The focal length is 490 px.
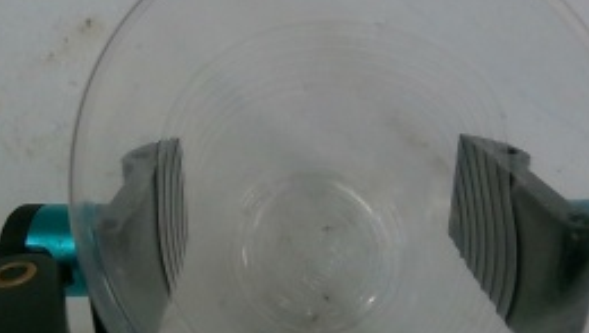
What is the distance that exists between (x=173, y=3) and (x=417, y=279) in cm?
12.3

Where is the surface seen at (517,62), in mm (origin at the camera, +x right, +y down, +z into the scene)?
(73, -35, 165)

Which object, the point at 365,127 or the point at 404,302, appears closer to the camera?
the point at 404,302

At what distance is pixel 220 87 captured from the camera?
16.1 centimetres

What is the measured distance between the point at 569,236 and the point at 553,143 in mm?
90

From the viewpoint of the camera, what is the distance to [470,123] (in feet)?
0.509

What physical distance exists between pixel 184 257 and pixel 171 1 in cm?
9.5

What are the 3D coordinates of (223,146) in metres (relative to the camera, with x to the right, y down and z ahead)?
(-0.022, -0.006, 0.152)

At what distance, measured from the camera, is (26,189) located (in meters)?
0.151

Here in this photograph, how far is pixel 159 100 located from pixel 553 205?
120mm

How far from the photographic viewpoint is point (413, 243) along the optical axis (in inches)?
5.37

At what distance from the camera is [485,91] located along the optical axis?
0.527 feet

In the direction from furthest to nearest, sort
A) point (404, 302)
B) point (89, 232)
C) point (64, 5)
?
point (64, 5), point (404, 302), point (89, 232)

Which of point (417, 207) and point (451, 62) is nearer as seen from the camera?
point (417, 207)

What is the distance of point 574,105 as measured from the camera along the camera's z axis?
0.518 ft

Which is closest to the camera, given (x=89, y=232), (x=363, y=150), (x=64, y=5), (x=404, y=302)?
(x=89, y=232)

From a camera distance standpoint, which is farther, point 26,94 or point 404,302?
point 26,94

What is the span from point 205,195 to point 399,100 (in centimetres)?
6.9

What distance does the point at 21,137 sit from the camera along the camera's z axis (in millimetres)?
156

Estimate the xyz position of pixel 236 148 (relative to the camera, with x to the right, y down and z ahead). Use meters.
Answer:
(-0.018, -0.006, 0.152)

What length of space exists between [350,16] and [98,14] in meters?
0.090

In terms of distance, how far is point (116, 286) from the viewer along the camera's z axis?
2.86 inches

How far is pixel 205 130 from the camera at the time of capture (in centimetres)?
15.5
